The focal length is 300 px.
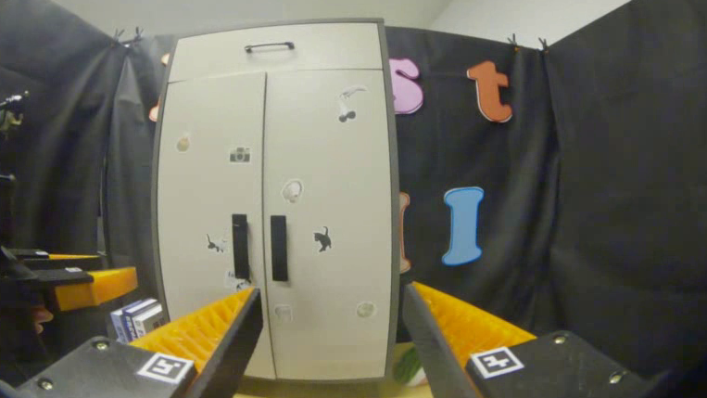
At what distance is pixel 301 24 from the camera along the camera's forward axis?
591 mm

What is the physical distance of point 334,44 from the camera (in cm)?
59.5

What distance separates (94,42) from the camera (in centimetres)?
62.0

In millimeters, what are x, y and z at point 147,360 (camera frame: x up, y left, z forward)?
(-61, 62, 64)

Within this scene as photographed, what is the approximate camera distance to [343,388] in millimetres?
649

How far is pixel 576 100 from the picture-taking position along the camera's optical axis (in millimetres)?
865

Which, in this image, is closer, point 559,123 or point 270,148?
point 270,148

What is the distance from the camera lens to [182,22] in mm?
1832

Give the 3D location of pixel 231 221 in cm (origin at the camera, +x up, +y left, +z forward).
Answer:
(-5.8, 25.4, 58.4)

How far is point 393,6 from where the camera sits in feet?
6.538

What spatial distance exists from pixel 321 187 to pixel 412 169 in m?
0.451

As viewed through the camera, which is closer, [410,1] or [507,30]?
[507,30]

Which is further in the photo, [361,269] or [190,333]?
[361,269]

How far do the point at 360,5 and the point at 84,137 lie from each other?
230.1 cm

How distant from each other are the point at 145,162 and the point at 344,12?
217.4cm

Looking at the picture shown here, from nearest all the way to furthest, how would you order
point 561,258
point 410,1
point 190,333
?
point 190,333, point 561,258, point 410,1

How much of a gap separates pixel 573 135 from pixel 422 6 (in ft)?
6.348

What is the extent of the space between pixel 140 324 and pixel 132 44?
1.205 m

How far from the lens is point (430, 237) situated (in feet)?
3.175

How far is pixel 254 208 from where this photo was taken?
587 millimetres

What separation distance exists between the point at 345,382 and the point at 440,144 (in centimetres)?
85.3

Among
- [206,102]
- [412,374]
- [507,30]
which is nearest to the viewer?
[206,102]

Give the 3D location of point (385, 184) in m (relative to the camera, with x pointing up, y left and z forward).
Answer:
(0.033, -0.064, 0.595)
